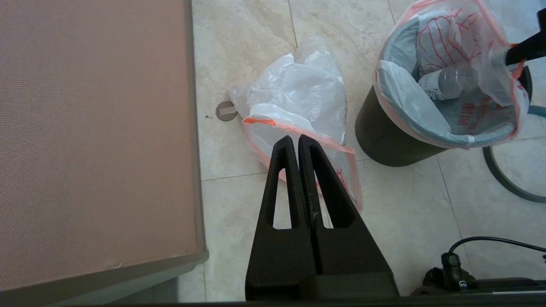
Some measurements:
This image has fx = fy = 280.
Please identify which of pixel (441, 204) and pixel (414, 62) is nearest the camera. pixel (414, 62)
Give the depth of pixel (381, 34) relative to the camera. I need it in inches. 32.3 inches
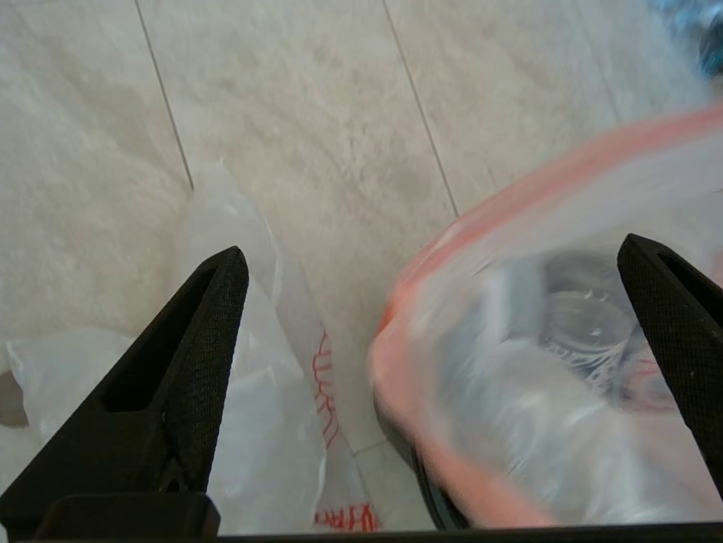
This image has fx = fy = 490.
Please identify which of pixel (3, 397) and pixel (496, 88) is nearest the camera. pixel (3, 397)
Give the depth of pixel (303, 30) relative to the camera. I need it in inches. 25.0 inches
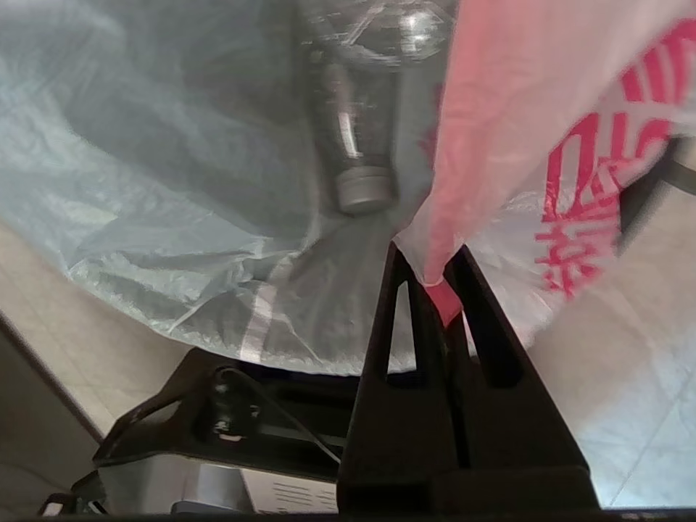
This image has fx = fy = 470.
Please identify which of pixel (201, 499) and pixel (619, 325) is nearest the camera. pixel (201, 499)
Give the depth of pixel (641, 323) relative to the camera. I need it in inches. 19.7 inches
